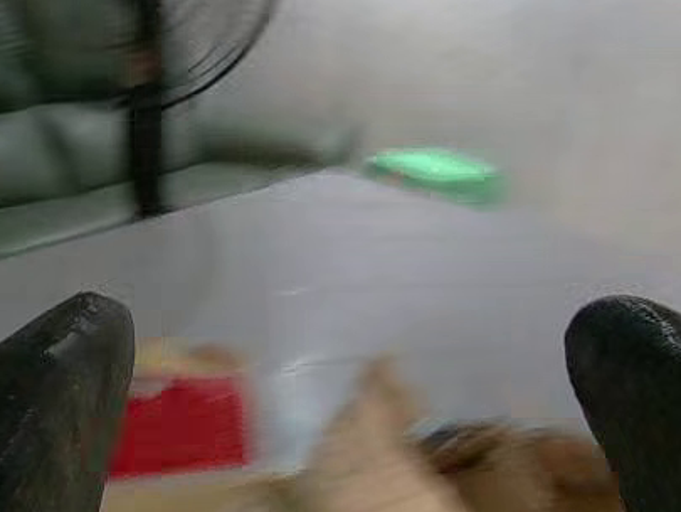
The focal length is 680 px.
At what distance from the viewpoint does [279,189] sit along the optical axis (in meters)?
0.798

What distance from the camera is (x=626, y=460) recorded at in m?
0.090

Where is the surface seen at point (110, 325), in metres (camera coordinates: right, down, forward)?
(-0.032, 0.010, 0.093)

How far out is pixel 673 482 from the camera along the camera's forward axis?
0.078m

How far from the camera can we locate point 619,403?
9.1 centimetres

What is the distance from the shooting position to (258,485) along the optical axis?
0.851 ft

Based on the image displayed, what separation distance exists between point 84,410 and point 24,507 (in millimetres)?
18

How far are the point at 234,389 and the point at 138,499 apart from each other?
0.093m

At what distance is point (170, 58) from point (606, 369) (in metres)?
0.797

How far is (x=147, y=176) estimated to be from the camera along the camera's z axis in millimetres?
878

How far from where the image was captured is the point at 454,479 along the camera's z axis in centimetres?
26.0

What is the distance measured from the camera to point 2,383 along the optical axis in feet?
0.223

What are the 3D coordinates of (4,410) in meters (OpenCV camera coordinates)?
(-0.033, 0.015, 0.064)

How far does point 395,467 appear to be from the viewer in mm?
219

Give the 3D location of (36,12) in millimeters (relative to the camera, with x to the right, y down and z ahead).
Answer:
(-349, -278, 763)

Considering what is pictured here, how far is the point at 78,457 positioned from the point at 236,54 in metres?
0.738

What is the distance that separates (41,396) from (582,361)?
0.075 m
